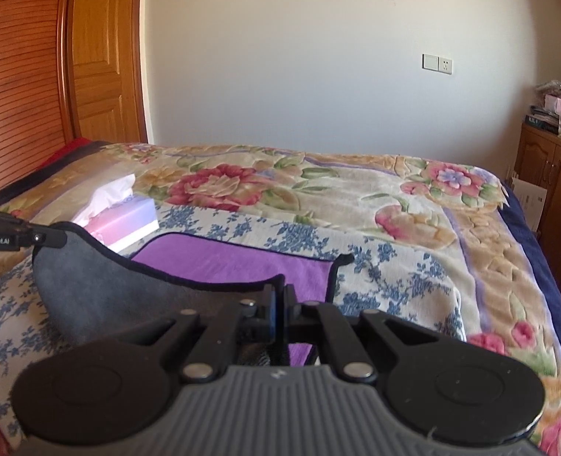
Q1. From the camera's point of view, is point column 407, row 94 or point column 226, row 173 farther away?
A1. point column 407, row 94

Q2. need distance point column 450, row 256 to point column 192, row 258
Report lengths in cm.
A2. 36.4 centimetres

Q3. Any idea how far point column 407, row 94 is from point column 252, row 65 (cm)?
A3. 81.6 centimetres

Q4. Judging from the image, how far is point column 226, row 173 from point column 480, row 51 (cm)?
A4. 133.4 centimetres

